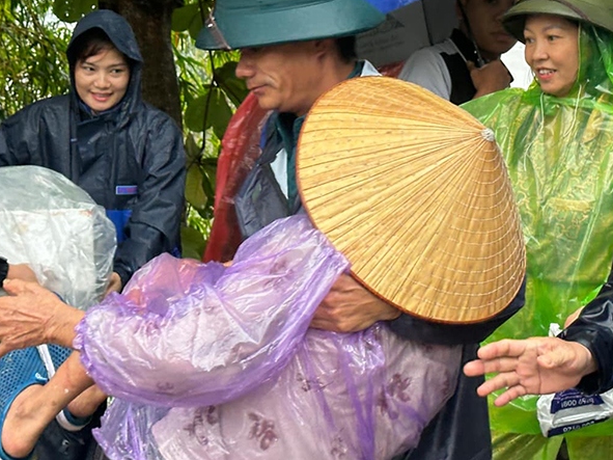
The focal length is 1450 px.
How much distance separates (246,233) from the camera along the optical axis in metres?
2.75

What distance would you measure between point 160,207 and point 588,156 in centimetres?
131

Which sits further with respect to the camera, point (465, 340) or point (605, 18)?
point (605, 18)

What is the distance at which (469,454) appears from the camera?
104 inches

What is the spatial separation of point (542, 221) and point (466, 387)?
108 cm

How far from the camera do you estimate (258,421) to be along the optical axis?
240 centimetres

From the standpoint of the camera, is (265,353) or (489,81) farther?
(489,81)

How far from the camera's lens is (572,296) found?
3602mm

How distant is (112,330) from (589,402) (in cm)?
137

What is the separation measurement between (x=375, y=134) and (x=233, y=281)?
0.33 metres

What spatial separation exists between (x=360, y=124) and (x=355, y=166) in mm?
79

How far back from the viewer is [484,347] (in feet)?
8.10

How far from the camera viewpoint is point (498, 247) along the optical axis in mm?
2410

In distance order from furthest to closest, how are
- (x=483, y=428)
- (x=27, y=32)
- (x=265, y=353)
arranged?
(x=27, y=32) → (x=483, y=428) → (x=265, y=353)

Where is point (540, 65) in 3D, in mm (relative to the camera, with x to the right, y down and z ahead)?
(603, -423, 3717)

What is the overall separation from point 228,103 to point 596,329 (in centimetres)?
293

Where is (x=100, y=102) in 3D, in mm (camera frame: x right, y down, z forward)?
(-607, -376, 4361)

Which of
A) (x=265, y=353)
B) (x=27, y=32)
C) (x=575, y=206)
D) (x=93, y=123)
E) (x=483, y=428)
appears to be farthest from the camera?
(x=27, y=32)

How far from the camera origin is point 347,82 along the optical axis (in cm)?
244

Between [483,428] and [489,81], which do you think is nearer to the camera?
[483,428]

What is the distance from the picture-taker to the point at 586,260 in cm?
358

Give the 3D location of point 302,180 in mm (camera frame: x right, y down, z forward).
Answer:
(-6, -80, 2330)

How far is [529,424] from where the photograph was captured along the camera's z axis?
3.64 meters
